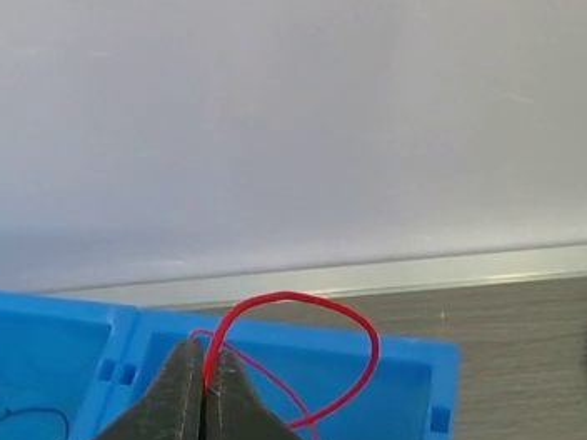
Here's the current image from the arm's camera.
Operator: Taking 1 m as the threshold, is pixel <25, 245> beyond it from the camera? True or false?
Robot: False
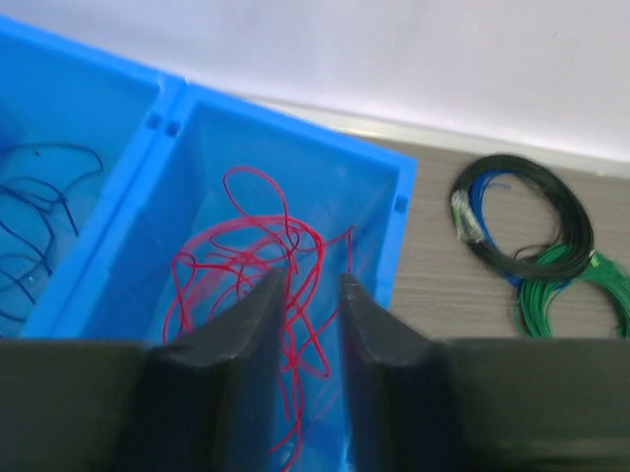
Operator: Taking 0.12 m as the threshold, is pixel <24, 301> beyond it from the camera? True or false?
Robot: True
